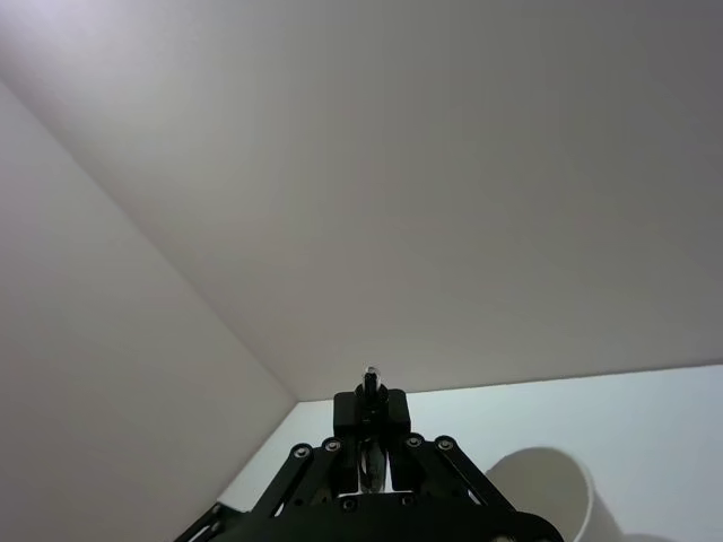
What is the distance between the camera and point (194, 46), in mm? 496 millimetres.
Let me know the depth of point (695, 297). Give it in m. 0.354 metres.
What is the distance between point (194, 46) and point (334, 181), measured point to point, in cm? 21.7 centimetres.
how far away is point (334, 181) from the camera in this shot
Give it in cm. 50.9 centimetres.
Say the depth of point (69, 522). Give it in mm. 692 millimetres.
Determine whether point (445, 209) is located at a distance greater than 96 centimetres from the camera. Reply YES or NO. NO.
